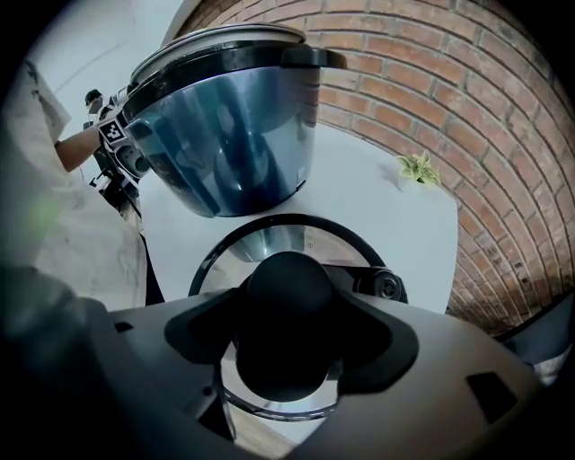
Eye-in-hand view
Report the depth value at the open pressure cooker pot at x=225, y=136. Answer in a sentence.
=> The range from the camera to the open pressure cooker pot at x=225, y=136 is 96 mm.
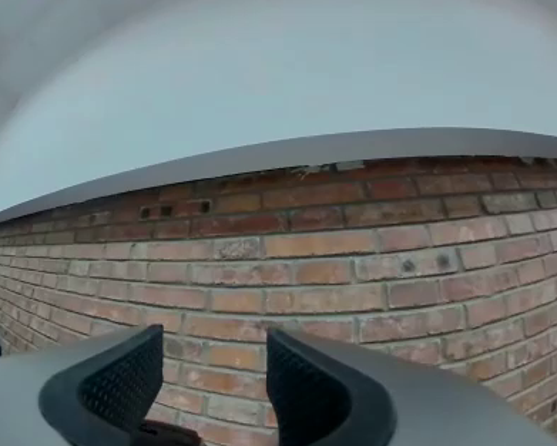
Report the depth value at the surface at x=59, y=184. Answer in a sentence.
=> The range from the camera to the surface at x=59, y=184 is 447 mm.
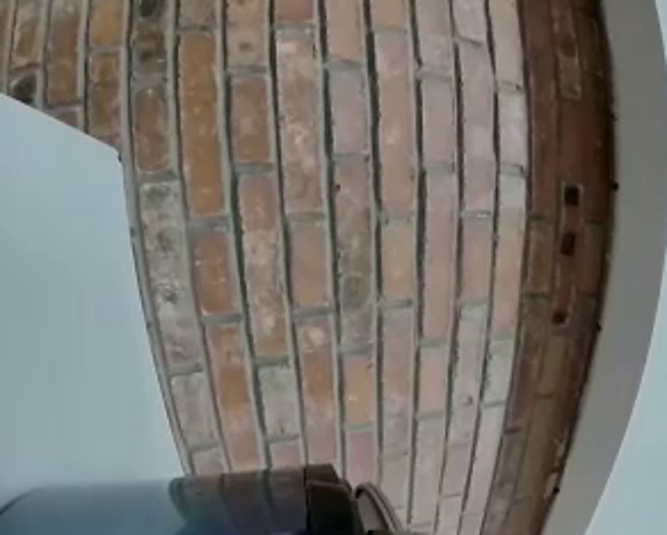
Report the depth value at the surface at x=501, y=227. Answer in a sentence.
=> The range from the camera to the surface at x=501, y=227 is 470 mm.
